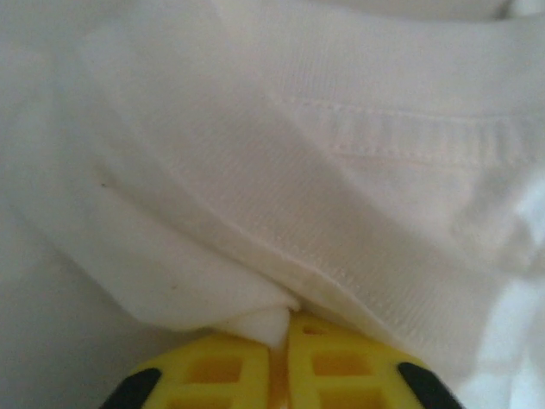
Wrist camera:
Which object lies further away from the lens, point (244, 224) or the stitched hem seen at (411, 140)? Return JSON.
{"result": "stitched hem seen at (411, 140)"}
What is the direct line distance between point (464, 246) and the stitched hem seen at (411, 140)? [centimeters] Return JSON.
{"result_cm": 3.8}
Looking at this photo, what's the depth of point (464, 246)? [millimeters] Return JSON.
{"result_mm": 105}
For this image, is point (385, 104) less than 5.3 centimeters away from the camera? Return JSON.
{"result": false}
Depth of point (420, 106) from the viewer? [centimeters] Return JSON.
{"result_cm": 10.3}
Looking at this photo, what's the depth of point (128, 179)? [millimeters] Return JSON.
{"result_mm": 73}
